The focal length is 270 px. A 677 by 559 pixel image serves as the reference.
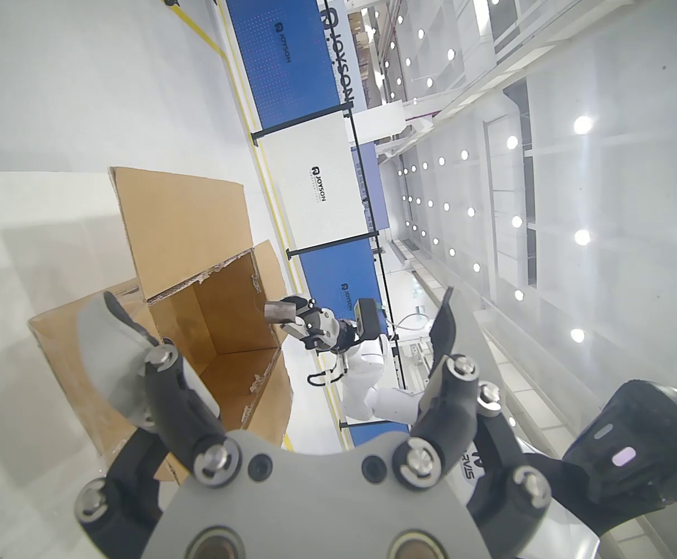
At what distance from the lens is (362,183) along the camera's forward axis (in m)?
2.966

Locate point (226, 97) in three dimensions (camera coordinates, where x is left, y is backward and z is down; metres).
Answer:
(1.084, -2.466, -1.780)

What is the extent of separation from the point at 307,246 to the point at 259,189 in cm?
84.9

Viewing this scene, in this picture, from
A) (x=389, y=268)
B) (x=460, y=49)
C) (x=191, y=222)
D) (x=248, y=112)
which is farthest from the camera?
(x=389, y=268)

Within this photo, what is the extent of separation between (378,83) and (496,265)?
5.248m

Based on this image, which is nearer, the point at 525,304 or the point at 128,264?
the point at 128,264

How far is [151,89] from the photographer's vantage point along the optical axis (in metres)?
1.381

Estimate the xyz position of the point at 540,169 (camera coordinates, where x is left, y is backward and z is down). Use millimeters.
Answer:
(-3523, -4696, -1907)

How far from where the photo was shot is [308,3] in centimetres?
251.7

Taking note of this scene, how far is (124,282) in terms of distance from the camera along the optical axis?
382mm

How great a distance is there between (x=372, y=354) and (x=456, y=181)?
7.358 metres

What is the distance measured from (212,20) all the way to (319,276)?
294.2cm

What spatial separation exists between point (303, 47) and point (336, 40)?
347 millimetres

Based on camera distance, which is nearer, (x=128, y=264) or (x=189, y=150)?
(x=128, y=264)

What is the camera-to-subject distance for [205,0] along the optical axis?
233.7 cm

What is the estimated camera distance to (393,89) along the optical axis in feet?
23.090

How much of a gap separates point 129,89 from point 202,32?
1.602m

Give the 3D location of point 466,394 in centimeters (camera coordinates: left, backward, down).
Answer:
(-3.6, -7.6, 3.2)

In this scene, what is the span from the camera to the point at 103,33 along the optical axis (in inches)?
42.09

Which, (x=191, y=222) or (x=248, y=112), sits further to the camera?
(x=248, y=112)

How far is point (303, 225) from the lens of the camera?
3.151 metres

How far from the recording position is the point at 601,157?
3767mm

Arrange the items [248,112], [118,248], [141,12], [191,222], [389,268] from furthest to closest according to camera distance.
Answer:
[389,268] → [248,112] → [141,12] → [118,248] → [191,222]
